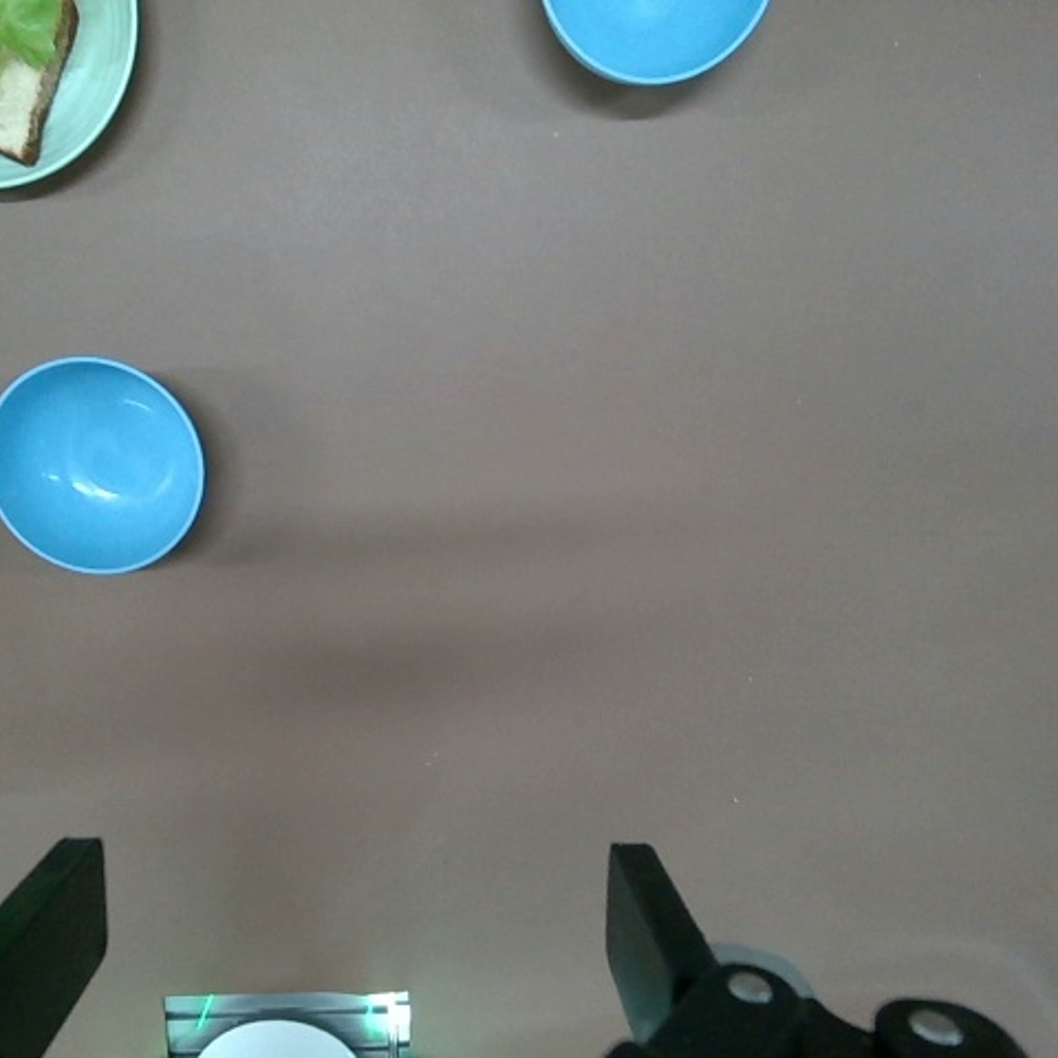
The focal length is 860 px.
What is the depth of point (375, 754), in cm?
63.5
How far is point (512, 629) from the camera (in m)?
0.61
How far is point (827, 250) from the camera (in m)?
0.55
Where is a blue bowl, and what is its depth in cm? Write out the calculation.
Location: (91, 452)
Edge pixels: (93, 358), (93, 571)
Apparent span = 571 - 358 = 213 px
True span: about 13.4 cm
Depth = focal length * true span / apparent span = 860 * 13.4 / 213 = 54.1 cm
